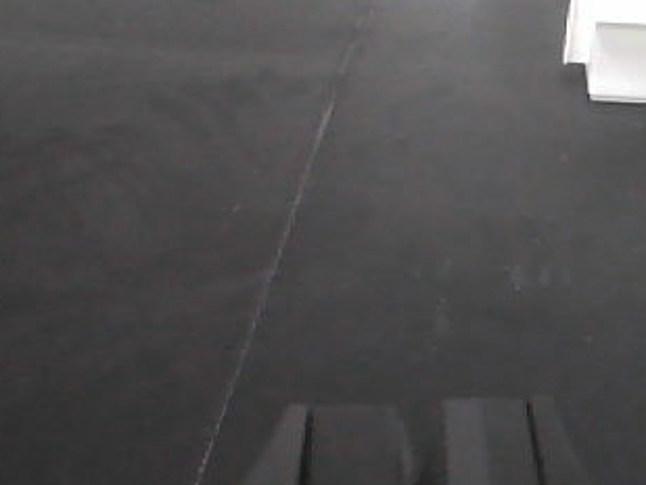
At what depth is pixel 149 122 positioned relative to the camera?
20.77 inches

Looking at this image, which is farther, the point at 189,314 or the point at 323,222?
the point at 323,222

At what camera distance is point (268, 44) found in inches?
23.95

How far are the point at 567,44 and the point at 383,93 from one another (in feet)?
0.359

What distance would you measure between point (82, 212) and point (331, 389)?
0.522 feet

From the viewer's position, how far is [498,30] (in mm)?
618

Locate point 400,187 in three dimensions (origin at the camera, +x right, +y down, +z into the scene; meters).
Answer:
(0.035, -0.025, 0.468)

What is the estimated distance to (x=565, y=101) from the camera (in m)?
0.536

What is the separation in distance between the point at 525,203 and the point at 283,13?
261mm

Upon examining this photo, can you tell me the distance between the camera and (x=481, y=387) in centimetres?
35.5

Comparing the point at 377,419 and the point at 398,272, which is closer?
the point at 377,419

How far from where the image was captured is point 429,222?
442mm

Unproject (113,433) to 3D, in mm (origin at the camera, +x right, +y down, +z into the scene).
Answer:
(-67, 62, 344)

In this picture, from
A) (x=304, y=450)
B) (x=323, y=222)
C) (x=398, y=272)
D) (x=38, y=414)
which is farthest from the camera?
(x=323, y=222)

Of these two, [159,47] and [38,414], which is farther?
[159,47]

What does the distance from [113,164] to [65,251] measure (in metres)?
0.073

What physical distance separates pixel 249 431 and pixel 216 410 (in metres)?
0.016

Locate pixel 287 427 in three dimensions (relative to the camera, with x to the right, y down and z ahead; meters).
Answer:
(-0.004, 0.019, 0.107)

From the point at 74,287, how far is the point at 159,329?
0.149 ft

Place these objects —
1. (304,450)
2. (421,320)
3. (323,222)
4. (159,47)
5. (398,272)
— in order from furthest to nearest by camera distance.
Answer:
(159,47) → (323,222) → (398,272) → (421,320) → (304,450)

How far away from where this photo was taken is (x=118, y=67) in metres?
0.583

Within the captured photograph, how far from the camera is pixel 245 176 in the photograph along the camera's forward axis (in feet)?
1.575

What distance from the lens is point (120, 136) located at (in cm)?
51.5
